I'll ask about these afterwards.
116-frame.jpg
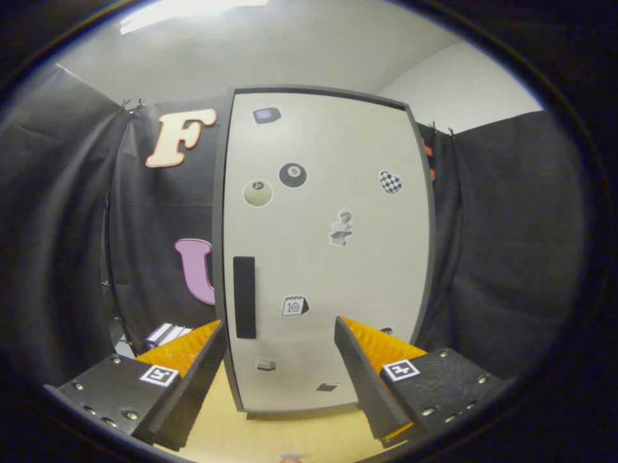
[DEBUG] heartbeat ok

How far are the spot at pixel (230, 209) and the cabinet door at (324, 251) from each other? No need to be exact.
The real-world distance between the spot at pixel (230, 209) and the cabinet door at (324, 251) is approximately 16 cm.
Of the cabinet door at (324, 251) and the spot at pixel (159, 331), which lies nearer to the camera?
Weighing the cabinet door at (324, 251) against the spot at pixel (159, 331) for camera distance, the nearer is the cabinet door at (324, 251).
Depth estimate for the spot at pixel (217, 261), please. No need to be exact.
The estimated depth of the spot at pixel (217, 261) from the camera is 30 cm.
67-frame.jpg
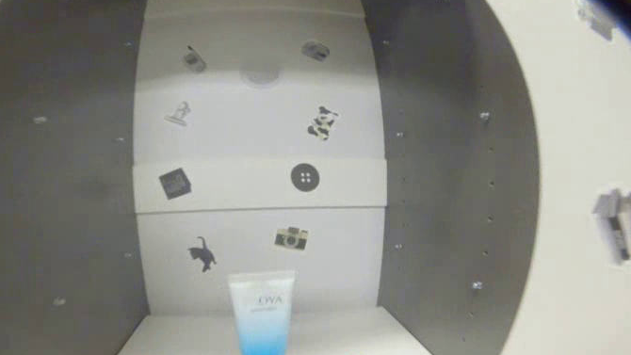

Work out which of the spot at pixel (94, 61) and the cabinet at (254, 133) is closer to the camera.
When the spot at pixel (94, 61) and the cabinet at (254, 133) are compared by distance to the camera, the closer is the spot at pixel (94, 61).
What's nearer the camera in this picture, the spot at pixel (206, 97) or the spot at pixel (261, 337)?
Between the spot at pixel (261, 337) and the spot at pixel (206, 97), the nearer to the camera turns out to be the spot at pixel (261, 337).
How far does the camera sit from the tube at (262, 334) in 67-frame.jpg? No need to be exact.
The tube at (262, 334) in 67-frame.jpg has a depth from the camera of 19 cm.
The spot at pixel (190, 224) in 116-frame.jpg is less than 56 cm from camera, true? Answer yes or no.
no
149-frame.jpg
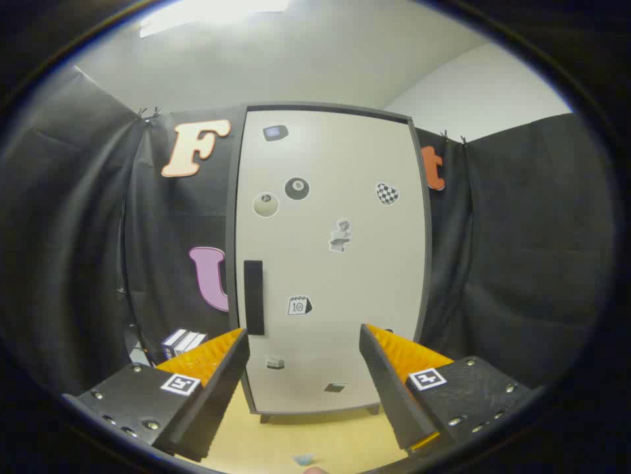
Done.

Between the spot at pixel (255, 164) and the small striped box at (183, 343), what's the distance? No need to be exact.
The real-world distance between the spot at pixel (255, 164) and the small striped box at (183, 343) is approximately 61 cm.
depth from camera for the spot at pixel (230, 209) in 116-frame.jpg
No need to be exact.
Looking through the camera, the spot at pixel (230, 209) in 116-frame.jpg is about 31 cm away.
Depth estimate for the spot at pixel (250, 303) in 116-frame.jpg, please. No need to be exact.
In camera coordinates, the spot at pixel (250, 303) in 116-frame.jpg has a depth of 30 cm.
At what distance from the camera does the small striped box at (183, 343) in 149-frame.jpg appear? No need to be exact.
Seen from the camera, the small striped box at (183, 343) in 149-frame.jpg lies at a depth of 49 cm.
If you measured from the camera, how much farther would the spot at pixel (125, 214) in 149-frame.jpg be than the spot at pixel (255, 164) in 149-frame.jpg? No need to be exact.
Compared with the spot at pixel (255, 164) in 149-frame.jpg, the spot at pixel (125, 214) in 149-frame.jpg is farther from the lens by 28 cm.
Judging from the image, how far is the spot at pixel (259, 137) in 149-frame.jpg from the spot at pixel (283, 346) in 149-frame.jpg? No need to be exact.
Measured in 3D, the distance from the spot at pixel (259, 137) in 149-frame.jpg to the spot at pixel (283, 346) in 149-frame.jpg is 45 cm.
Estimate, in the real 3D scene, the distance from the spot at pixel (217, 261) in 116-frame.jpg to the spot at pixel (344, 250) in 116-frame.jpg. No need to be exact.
From the spot at pixel (217, 261) in 116-frame.jpg to the spot at pixel (344, 250) in 116-frame.jpg it is 20 cm.
